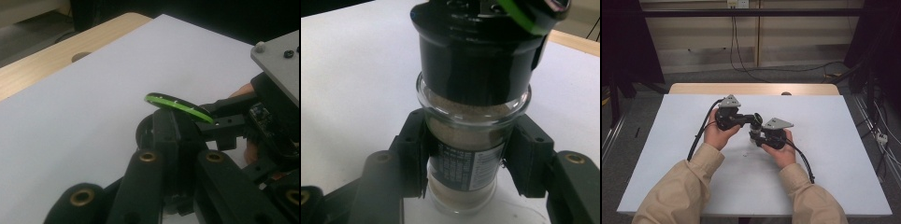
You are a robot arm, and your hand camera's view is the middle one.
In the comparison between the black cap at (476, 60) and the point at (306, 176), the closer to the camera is the black cap at (476, 60).
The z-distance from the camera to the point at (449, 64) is 4.8 centimeters.
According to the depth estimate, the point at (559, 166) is 6.4 centimeters from the camera.
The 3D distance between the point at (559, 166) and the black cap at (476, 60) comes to 4.5 centimeters.
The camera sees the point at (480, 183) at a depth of 8.1 centimeters.
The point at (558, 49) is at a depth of 25.8 centimeters.
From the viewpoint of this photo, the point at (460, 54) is 4.5 centimeters away.
